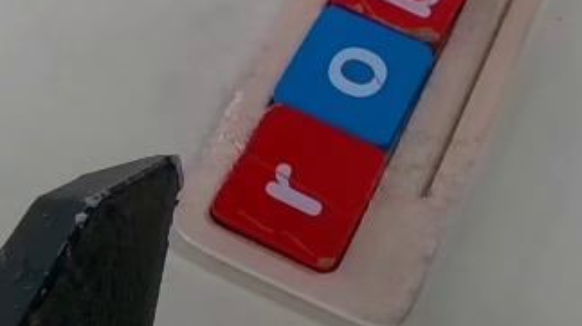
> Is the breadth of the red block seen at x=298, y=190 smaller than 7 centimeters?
Yes.
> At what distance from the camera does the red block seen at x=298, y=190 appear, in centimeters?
15.7 centimeters.
